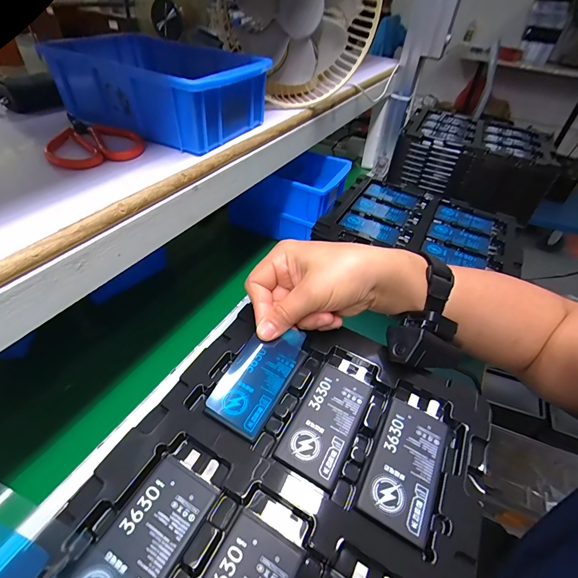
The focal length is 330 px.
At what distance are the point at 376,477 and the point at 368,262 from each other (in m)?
0.149

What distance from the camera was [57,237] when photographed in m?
0.218

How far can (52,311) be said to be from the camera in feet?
0.783

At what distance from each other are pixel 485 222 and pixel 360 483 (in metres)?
0.472

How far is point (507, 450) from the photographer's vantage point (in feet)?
2.398

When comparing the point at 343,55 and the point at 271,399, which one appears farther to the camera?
the point at 343,55

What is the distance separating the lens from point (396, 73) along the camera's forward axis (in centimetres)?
71.0

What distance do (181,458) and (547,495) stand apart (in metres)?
0.859

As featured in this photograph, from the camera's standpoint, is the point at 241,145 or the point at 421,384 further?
the point at 241,145

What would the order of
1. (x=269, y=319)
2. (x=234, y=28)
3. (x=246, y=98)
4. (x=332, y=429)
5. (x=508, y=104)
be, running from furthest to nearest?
(x=508, y=104) → (x=234, y=28) → (x=246, y=98) → (x=269, y=319) → (x=332, y=429)

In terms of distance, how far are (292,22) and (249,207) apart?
0.877 ft

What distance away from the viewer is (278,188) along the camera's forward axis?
1.773ft

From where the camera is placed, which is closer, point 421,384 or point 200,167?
point 421,384

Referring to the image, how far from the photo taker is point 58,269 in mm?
226

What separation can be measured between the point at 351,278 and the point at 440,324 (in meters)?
0.087

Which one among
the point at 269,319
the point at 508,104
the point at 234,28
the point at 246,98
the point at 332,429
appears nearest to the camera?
the point at 332,429

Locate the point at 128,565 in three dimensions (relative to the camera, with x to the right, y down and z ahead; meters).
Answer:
(-0.085, 0.146, 0.176)

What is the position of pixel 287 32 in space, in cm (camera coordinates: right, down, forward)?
(-0.2, -30.1, 38.9)

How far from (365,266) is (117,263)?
194 millimetres

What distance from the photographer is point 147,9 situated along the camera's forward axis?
1145 millimetres

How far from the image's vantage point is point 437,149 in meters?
0.624

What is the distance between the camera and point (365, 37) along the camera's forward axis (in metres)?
0.428

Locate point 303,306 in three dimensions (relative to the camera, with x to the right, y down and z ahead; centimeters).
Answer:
(1.1, 1.3, 25.0)
